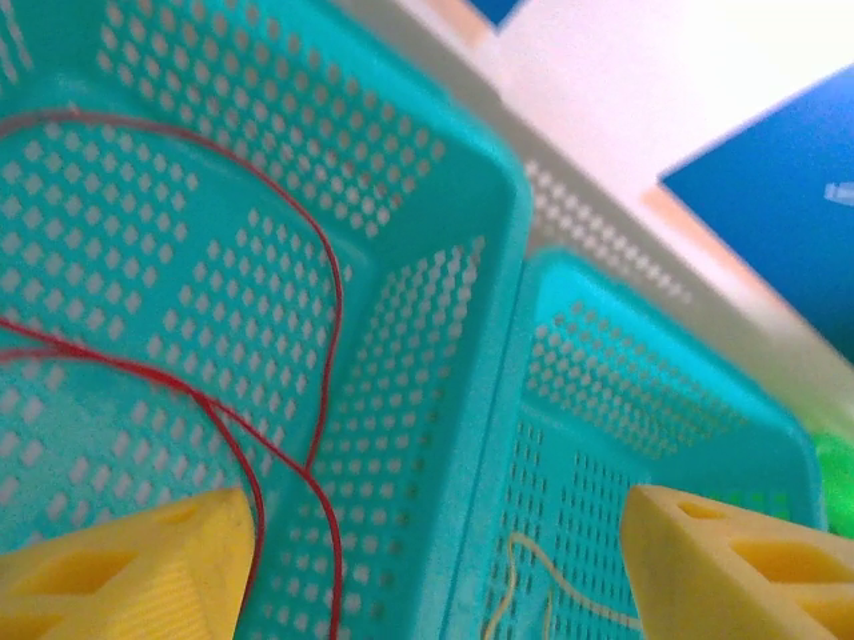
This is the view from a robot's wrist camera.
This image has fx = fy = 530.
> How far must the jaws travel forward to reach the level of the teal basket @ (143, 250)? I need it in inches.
That'd be 6.9 in.
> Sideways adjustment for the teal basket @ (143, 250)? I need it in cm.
It's 14.3 cm left.
